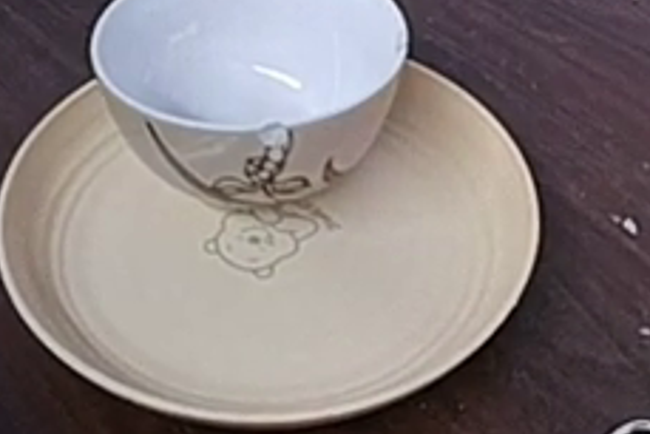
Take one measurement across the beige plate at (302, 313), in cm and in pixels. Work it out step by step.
Real size ≈ 19.0 cm
Opposite edges: (2, 267), (538, 235)
Apparent size = √((538 - 2)² + (267 - 235)²) = 537 px
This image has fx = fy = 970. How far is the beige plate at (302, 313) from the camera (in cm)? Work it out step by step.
Distance from the camera = focal length · real size / apparent size = 970 · 19.0 / 537 = 34.3 cm
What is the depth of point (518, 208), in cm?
35.3
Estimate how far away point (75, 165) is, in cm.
37.8
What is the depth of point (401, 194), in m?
0.381
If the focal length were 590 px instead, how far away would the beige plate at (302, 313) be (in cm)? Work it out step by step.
Distance from the camera = focal length · real size / apparent size = 590 · 19.0 / 537 = 20.9 cm
